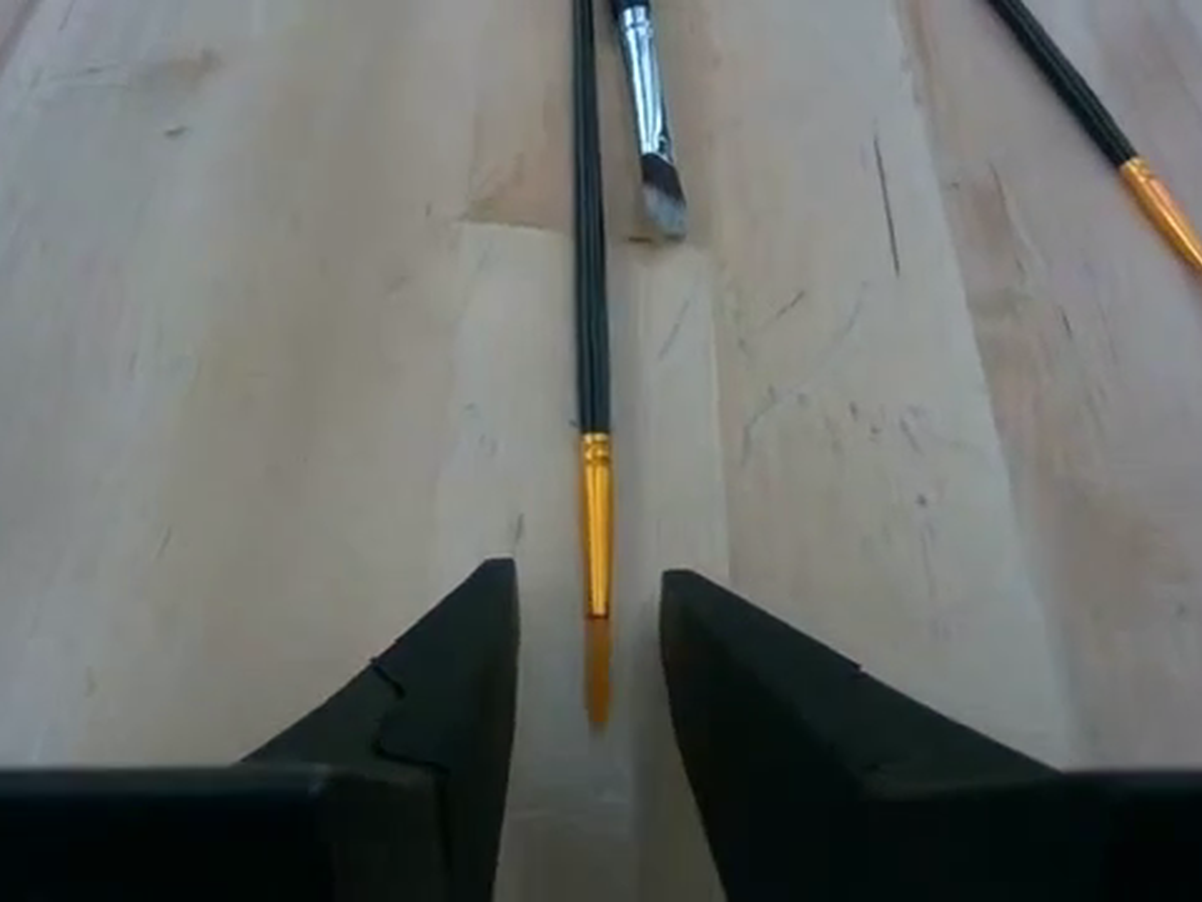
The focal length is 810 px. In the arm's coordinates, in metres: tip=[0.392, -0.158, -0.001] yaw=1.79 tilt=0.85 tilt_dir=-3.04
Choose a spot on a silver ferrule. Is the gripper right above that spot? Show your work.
Silver ferrule: pixel (647, 101)
Going straight down, the gripper lands at: (590, 600)
Gap right in the image ~ 0.008 m
Gap up in the image ~ 0.071 m
Image right, in the arm's axes = (cos(yaw), sin(yaw)) = (cos(1.79), sin(1.79)) = (-0.217, 0.976)
Image up, in the arm's axes = (-sin(yaw), cos(yaw)) = (-0.976, -0.217)
Move = gap right * image right + gap up * image up = 0.008 * (-0.217, 0.976) + 0.071 * (-0.976, -0.217) = (-0.071, -0.008) m
Target = tip + move = (0.392, -0.158) + (-0.071, -0.008) = (0.321, -0.166) m
Length of the move = sqrt((-0.071)**2 + (-0.008)**2) = 0.071 m
Lined up (within 0.02 m)? 0.071 >= 0.02, so no
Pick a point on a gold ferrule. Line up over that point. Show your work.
Gold ferrule: pixel (592, 514)
Going straight down, the gripper lands at: (590, 600)
Gap right in the image ~ -0.003 m
Gap up in the image ~ 0.005 m
Image right, in the arm's axes = (cos(yaw), sin(yaw)) = (cos(1.79), sin(1.79)) = (-0.217, 0.976)
Image up, in the arm's axes = (-sin(yaw), cos(yaw)) = (-0.976, -0.217)
Move = gap right * image right + gap up * image up = -0.003 * (-0.217, 0.976) + 0.005 * (-0.976, -0.217) = (-0.004, -0.004) m
Target = tip + move = (0.392, -0.158) + (-0.004, -0.004) = (0.388, -0.162) m
Length of the move = sqrt((-0.004)**2 + (-0.004)**2) = 0.006 m
Lined up to begin with (within 0.02 m)? 0.006 < 0.02, so yes
